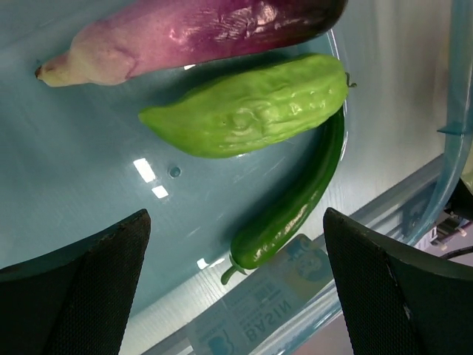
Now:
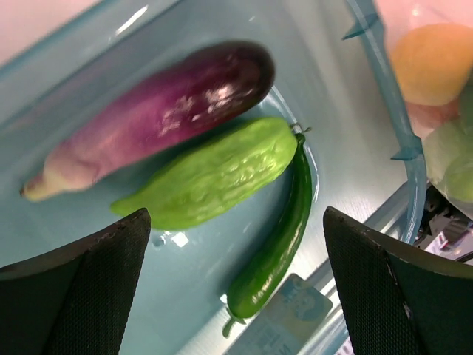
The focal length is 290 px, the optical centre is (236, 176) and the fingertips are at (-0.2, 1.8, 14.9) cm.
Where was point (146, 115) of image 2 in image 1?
[207, 9]
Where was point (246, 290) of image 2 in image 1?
[255, 241]
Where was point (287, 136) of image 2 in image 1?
[343, 80]
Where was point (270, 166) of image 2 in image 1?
[320, 108]
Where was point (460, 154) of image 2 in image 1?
out of view
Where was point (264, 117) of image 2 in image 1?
[321, 54]
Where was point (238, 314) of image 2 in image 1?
[240, 263]
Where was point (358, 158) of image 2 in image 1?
[388, 129]
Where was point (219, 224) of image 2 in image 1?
[243, 162]
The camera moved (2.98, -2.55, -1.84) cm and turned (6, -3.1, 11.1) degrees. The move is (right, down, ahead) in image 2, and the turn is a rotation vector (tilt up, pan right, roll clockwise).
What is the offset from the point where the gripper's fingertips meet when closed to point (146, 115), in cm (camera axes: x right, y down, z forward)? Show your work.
In image 1: (207, 9)
Lens distortion: small
Corrected for the turn = (207, 9) rotated by (-6, 3.1, -11.1) degrees = (197, 55)
Disparity in y = 55 - 115 = -60 px
Pixels from centre = 55 - 176 = -121 px
Depth = (focal length × move down - pixels from centre × move ahead) / disparity = (290 × (-2.55) - (-121) × (-1.84)) / (-60) = (-739.5 - 222.64) / (-60) = -962.14 / (-60) = 16.0 cm
Right of the camera = (x - centre x) × depth / focal length = (146 - 236) × 16.0 / 290 = -5.0 cm
Down from the camera = (y - centre y) × depth / focal length = (115 - 176) × 16.0 / 290 = -3.4 cm
Offset = (right, down, depth) - fingertips = (-5.0, -3.4, 16.0) - (-0.2, 1.8, 14.9) = (-4.8, -5.2, 1.1) cm
Between the fingers? no
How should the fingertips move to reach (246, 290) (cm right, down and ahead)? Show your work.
In image 1: (255, 241)
Lens distortion: small
Corrected for the turn = (255, 241) rotated by (-6, 3.1, -11.1) degrees = (287, 267)
Disparity in x = 287 - 246 = 41 px
Pixels from centre = 287 - 236 = 51 px
Depth = (focal length × move right - pixels from centre × move ahead) / disparity = (290 × 2.98 - 51 × (-1.84)) / 41 = (864.2 - (-93.84)) / 41 = 958.04 / 41 = 23.4 cm
Right of the camera = (x - centre x) × depth / focal length = (246 - 236) × 23.4 / 290 = 0.8 cm
Down from the camera = (y - centre y) × depth / focal length = (290 - 176) × 23.4 / 290 = 9.2 cm
Offset = (right, down, depth) - fingertips = (0.8, 9.2, 23.4) - (-0.2, 1.8, 14.9) = (1.0, 7.4, 8.5) cm
Between the fingers? no
